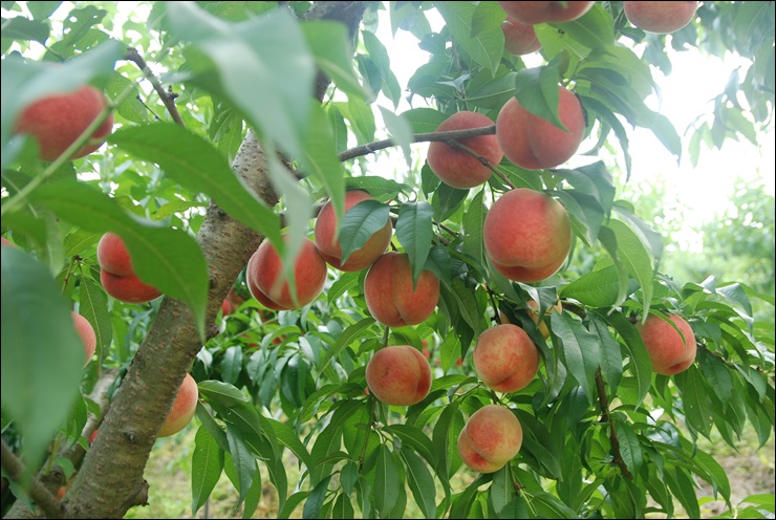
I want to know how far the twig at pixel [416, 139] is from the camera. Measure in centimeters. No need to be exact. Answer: 91 centimeters from the camera.
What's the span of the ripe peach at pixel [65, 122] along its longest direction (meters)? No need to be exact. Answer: 0.07 meters or so.
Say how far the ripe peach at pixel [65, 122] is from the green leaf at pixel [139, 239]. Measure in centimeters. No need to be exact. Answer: Roughly 10 centimeters.
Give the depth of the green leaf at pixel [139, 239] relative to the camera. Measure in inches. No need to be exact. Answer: Its depth is about 26 inches.
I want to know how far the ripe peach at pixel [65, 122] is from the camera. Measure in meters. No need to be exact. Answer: It's 0.70 meters away.
